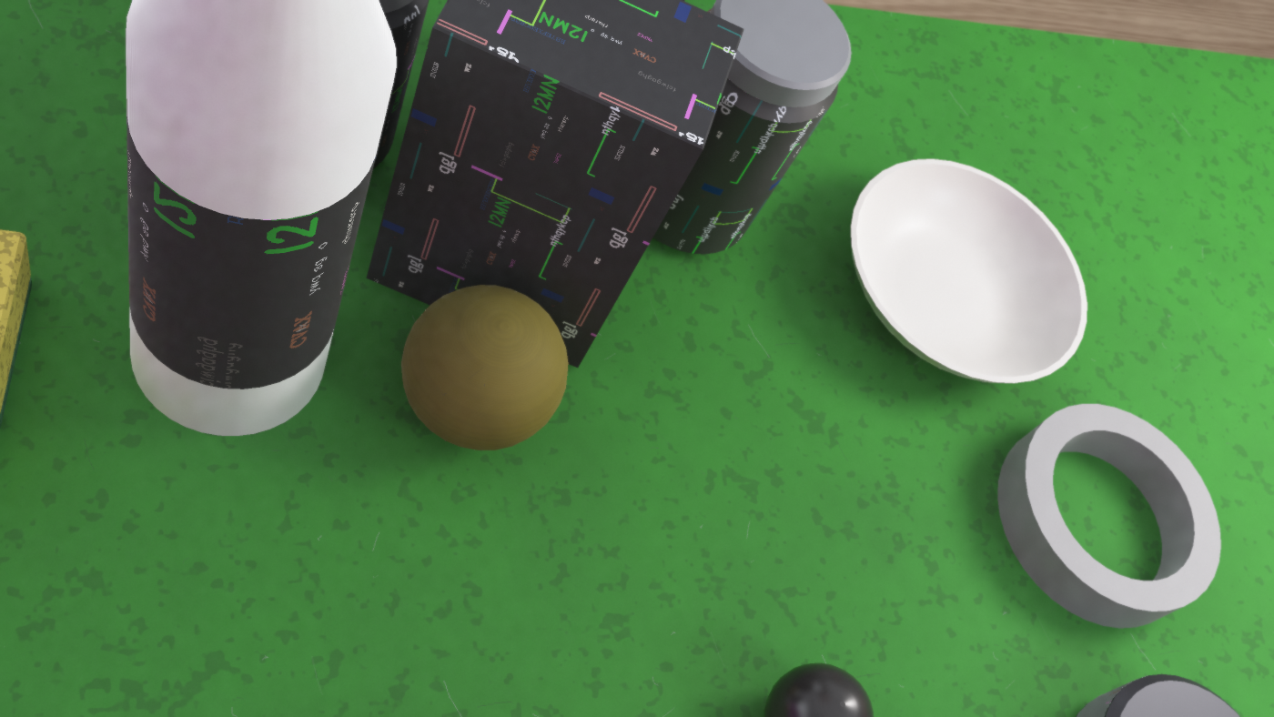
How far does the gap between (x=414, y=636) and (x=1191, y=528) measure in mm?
368

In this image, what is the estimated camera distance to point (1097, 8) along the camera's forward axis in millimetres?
2021

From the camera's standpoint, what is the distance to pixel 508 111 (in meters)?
0.464

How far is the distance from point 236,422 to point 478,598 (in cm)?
11.6

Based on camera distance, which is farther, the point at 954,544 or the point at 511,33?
the point at 954,544

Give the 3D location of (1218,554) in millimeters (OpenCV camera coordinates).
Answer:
(273, 92, 615)

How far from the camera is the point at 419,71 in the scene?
63.8cm

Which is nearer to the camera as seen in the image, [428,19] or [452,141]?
[452,141]

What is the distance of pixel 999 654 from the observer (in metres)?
0.579

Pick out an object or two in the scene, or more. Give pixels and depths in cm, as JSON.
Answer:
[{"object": "jar", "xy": [758, 117], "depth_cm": 54.4}, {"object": "box", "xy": [550, 149], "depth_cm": 47.4}]

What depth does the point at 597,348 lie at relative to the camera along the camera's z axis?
0.592 meters

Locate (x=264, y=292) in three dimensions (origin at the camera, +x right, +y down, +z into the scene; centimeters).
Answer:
(-12.2, -2.2, 43.1)

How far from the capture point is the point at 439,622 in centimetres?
50.7

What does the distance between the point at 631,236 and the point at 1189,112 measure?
0.480m

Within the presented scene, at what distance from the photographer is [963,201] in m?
0.688

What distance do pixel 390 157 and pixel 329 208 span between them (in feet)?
0.682

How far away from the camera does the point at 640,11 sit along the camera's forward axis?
1.559 ft
